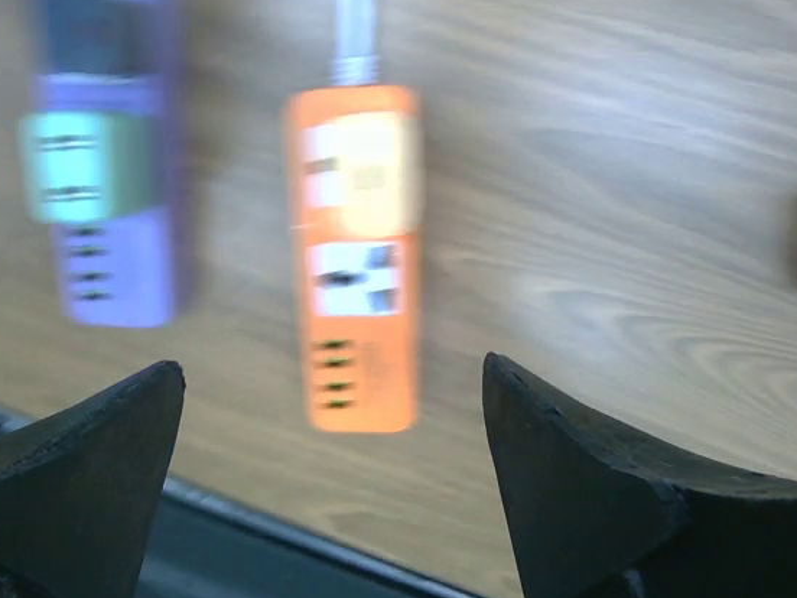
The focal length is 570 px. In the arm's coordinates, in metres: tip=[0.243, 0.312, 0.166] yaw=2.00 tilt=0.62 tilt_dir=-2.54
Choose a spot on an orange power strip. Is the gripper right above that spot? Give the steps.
Orange power strip: at (355, 257)
Going straight down, the gripper lands at: (369, 274)
Gap right in the picture ≈ -0.007 m
Gap up in the picture ≈ 0.007 m
Picture right, in the arm's axes = (cos(yaw), sin(yaw)) = (cos(2.00), sin(2.00)) = (-0.416, 0.909)
Picture up, in the arm's axes = (-sin(yaw), cos(yaw)) = (-0.909, -0.416)
Move = gap right * picture right + gap up * picture up = -0.007 * (-0.416, 0.909) + 0.007 * (-0.909, -0.416) = (-0.003, -0.009) m
Target = tip + move = (0.243, 0.312) + (-0.003, -0.009) = (0.240, 0.303) m
Distance to move = sqrt((-0.003)^2 + (-0.009)^2) = 0.009 m
Lined up (within 0.02 m)? 0.009 < 0.02, so yes
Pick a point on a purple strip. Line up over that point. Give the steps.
Purple strip: at (123, 272)
Going straight down, the gripper lands at: (369, 274)
Gap right in the picture ≈ -0.115 m
Gap up in the picture ≈ 0.000 m
Picture right, in the arm's axes = (cos(yaw), sin(yaw)) = (cos(2.00), sin(2.00)) = (-0.416, 0.909)
Picture up, in the arm's axes = (-sin(yaw), cos(yaw)) = (-0.909, -0.416)
Move = gap right * picture right + gap up * picture up = -0.115 * (-0.416, 0.909) + 0.000 * (-0.909, -0.416) = (0.048, -0.105) m
Target = tip + move = (0.243, 0.312) + (0.048, -0.105) = (0.291, 0.207) m
Distance to move = sqrt(0.048^2 + (-0.105)^2) = 0.115 m
Lined up already (within 0.02 m)? 0.115 >= 0.02, so no
